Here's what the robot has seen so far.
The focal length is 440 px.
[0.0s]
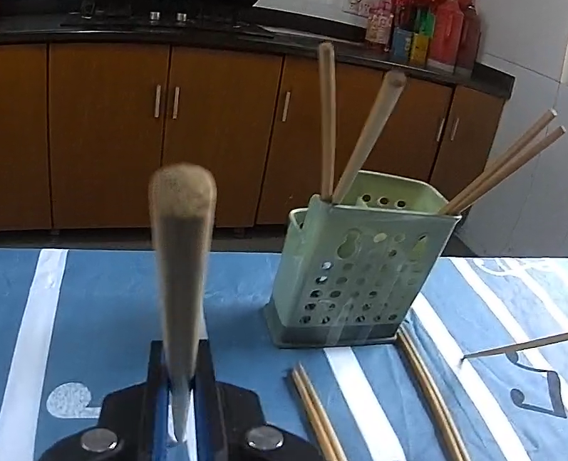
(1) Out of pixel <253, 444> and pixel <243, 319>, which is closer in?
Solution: pixel <253, 444>
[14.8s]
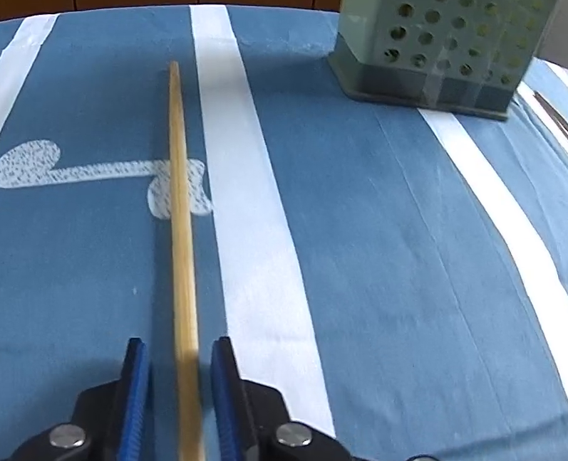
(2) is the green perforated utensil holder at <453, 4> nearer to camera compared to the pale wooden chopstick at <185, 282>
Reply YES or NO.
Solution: NO
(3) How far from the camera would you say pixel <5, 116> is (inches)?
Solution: 7.5
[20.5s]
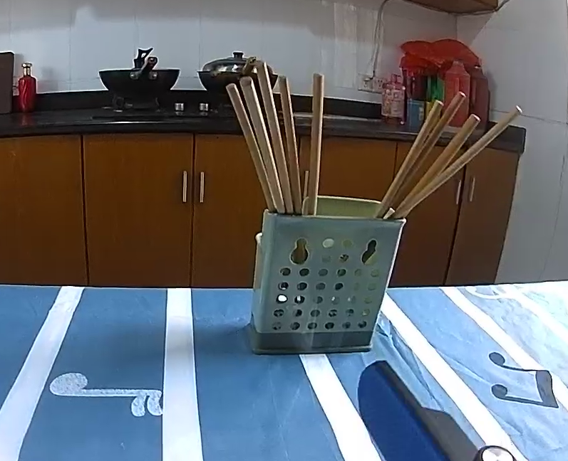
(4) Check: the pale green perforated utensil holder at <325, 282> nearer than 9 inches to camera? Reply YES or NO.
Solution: NO
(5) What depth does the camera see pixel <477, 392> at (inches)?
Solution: 15.3
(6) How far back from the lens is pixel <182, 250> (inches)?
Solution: 61.3
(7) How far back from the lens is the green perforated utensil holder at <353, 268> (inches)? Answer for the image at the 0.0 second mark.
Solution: 13.6
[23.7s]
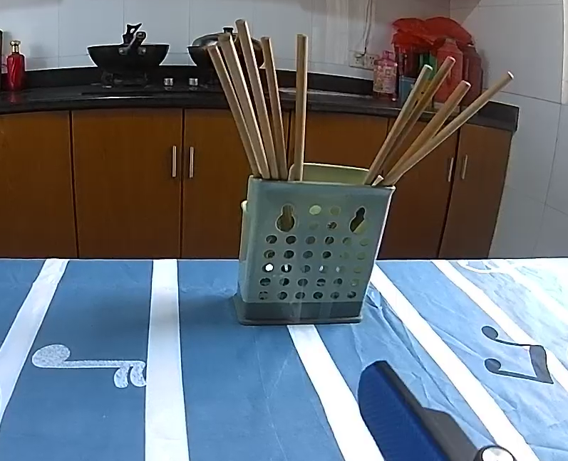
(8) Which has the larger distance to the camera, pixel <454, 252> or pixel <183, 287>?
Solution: pixel <454, 252>
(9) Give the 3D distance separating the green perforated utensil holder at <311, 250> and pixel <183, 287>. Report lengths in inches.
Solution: 6.1
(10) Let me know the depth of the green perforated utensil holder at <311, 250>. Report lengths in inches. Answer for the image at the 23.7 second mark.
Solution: 15.8
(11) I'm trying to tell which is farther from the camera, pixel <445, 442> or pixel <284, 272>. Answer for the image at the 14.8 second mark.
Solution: pixel <284, 272>
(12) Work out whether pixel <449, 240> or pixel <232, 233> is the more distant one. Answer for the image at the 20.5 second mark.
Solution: pixel <449, 240>
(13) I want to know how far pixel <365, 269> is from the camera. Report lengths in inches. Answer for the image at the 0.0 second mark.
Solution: 13.8
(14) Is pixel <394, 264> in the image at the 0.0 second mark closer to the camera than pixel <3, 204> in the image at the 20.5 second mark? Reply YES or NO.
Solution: YES
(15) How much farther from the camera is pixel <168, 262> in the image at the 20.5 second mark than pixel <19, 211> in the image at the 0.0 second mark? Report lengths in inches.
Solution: 9.4
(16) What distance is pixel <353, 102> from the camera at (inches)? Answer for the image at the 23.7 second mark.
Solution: 68.1
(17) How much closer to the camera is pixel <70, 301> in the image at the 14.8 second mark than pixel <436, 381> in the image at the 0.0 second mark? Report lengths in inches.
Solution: 9.8
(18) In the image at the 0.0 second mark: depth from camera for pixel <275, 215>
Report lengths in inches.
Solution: 68.4
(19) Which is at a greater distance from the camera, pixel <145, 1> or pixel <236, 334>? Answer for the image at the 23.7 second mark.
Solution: pixel <145, 1>
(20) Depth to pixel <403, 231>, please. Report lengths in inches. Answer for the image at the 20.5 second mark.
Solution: 71.7
